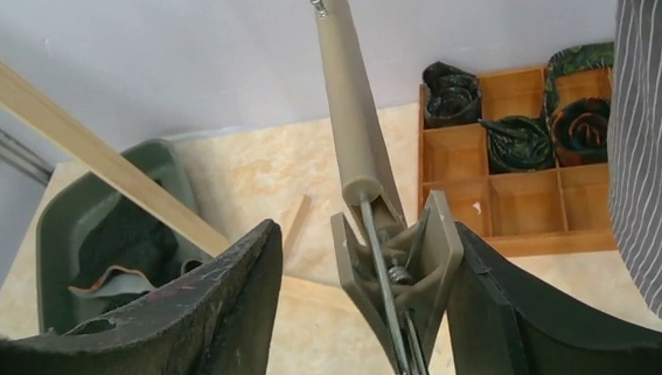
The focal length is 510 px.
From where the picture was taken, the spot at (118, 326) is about 0.08 meters away.
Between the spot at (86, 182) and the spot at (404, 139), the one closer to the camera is the spot at (404, 139).
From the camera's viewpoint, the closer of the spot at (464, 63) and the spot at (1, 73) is the spot at (1, 73).
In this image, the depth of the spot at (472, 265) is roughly 0.11 meters.
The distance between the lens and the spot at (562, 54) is 0.65 meters.
